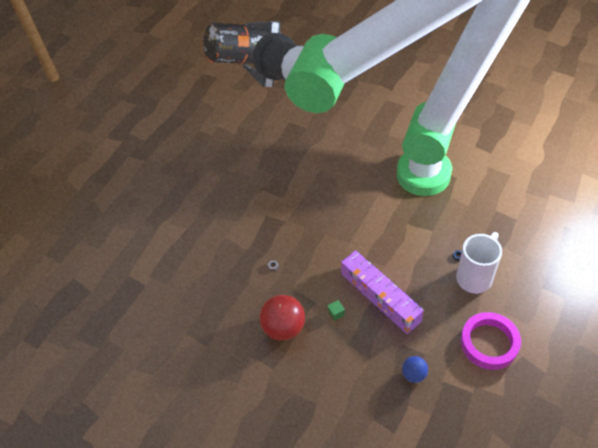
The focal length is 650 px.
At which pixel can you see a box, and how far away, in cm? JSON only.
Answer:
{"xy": [381, 292], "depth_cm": 120.7}

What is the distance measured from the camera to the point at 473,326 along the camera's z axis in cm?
118.2

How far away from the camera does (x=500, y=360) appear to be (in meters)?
1.135

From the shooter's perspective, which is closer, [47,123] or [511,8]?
[511,8]

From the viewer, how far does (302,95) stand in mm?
1063

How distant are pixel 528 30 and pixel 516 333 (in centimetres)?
90.9

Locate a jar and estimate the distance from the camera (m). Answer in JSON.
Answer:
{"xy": [231, 42], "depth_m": 1.255}

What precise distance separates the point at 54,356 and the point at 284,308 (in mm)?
452

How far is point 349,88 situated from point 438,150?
0.412 meters

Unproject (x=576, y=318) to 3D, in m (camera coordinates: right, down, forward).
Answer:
(0.514, 0.176, 1.199)

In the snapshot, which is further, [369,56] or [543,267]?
[543,267]

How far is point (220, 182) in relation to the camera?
1.454 metres

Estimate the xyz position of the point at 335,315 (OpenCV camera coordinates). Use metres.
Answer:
(0.070, 0.173, 1.217)

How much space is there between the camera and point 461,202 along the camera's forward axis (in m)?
1.377

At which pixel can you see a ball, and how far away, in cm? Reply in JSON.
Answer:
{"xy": [415, 369], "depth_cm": 111.6}

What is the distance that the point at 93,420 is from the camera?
1145mm

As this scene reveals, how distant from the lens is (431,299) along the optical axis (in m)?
1.244

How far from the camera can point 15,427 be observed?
45.17 inches

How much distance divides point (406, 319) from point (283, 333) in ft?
0.738

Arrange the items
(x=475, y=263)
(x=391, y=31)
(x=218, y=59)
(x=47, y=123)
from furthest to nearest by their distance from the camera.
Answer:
(x=47, y=123), (x=218, y=59), (x=475, y=263), (x=391, y=31)
